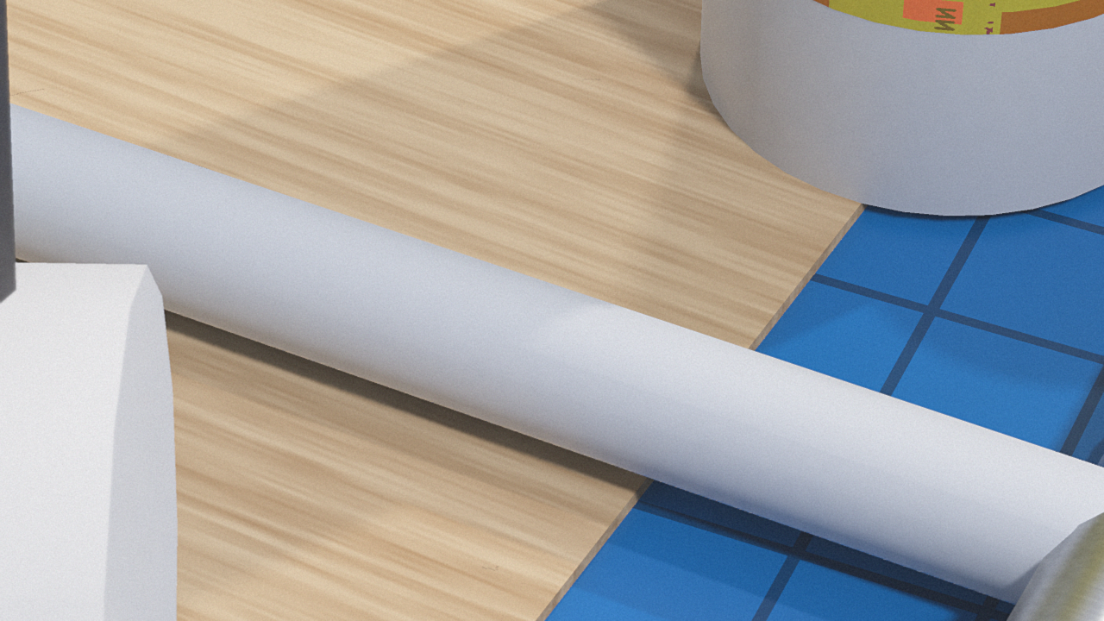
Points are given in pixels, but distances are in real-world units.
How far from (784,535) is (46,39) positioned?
7.13 inches

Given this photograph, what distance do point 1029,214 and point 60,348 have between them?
1.215 feet

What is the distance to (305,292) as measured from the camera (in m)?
0.695

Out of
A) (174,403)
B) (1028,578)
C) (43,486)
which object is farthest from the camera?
(174,403)

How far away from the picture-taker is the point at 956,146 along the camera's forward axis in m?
0.732

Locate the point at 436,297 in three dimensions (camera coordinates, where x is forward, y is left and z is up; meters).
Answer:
(0.689, 0.019, 0.002)

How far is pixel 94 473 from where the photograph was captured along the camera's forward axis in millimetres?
392

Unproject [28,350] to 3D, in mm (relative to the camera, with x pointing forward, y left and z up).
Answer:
(402, 50, -4)

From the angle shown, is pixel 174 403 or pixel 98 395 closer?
pixel 98 395

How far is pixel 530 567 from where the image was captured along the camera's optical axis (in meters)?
0.677

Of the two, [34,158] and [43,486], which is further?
[34,158]

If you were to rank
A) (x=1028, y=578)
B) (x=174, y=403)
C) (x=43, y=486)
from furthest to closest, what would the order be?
(x=174, y=403) > (x=1028, y=578) > (x=43, y=486)

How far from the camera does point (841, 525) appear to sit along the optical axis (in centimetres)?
66.7

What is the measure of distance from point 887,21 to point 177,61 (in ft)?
0.450

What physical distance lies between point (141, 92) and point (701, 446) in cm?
14.9

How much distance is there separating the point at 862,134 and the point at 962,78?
0.022m

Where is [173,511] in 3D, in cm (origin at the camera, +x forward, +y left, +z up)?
(45.6, 4.1, -2.2)

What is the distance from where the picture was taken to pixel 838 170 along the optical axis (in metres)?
0.743

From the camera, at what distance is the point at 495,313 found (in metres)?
0.685

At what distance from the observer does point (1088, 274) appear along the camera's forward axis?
0.736 m

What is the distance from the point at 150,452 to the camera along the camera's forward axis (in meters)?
0.429

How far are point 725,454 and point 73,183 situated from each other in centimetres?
12.3

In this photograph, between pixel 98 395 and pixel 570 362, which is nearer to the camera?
pixel 98 395
